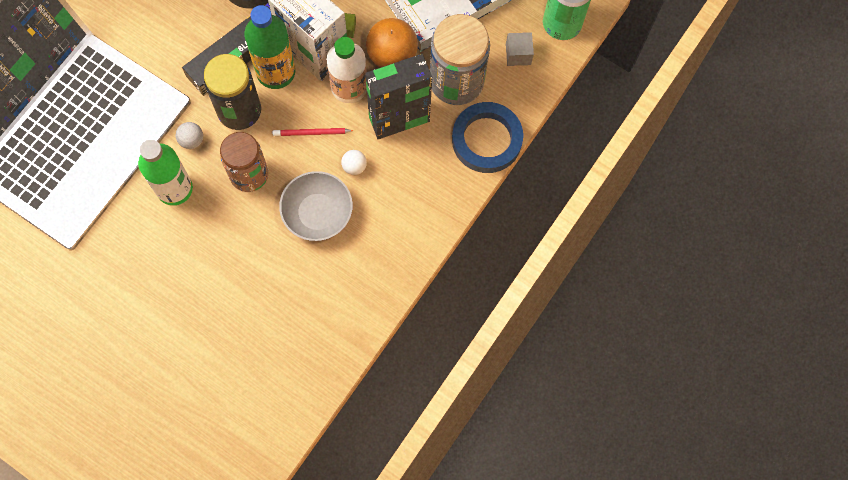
Operator: Straight-line distance, the laptop at (71, 118) to pixel (130, 95)? Report lengths in metres. Roughly is fine.
Robot: ~0.1 m.
Operator: How far away does the laptop at (71, 118) sit from the point where this was shot? Report lengths in metres. Roughly is fine.
Robot: ~1.7 m.
Operator: Measure the straight-line distance from the bowl at (315, 206) to the cube at (519, 49). Report lengths in metres. Roughly is fine.
Robot: ~0.4 m.
